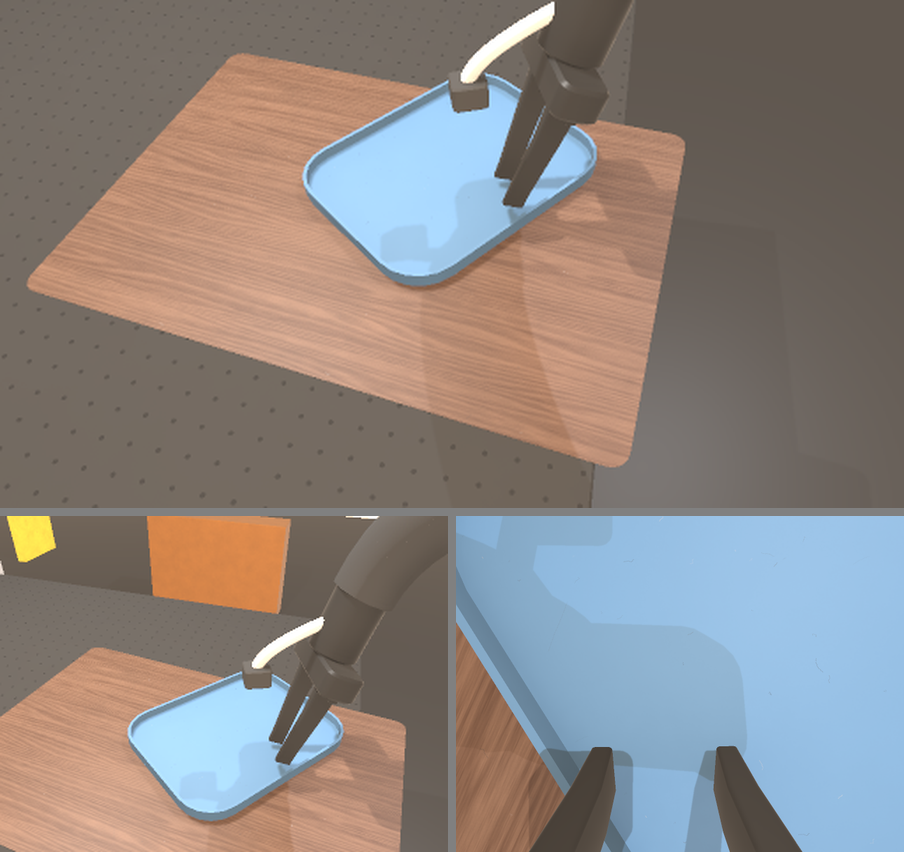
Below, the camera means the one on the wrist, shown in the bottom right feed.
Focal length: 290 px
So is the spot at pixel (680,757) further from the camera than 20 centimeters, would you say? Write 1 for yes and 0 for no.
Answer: 0
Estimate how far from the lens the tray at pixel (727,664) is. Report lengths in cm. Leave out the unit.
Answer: 11.2
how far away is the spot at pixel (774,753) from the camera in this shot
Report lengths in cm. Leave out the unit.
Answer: 11.3
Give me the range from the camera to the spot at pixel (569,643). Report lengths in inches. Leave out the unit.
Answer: 4.5
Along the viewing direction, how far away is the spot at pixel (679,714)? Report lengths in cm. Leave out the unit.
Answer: 11.4
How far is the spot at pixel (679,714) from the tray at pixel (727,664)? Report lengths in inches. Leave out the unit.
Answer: 1.1
